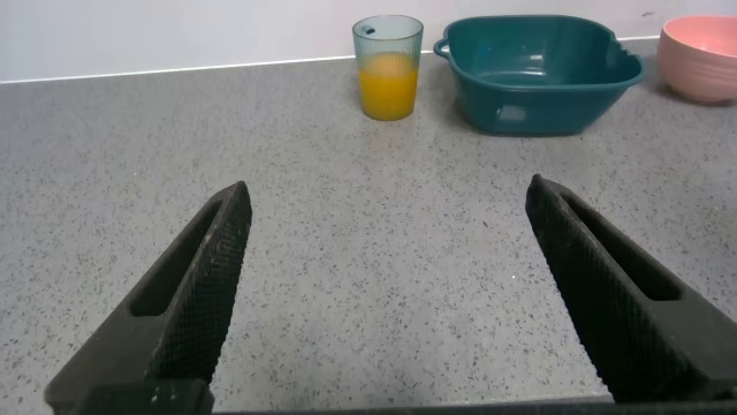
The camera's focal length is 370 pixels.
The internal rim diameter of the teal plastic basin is 8 inches.
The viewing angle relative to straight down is 45°.
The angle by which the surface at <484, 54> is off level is 70°.
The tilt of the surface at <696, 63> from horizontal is 71°.
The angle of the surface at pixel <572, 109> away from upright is 24°.
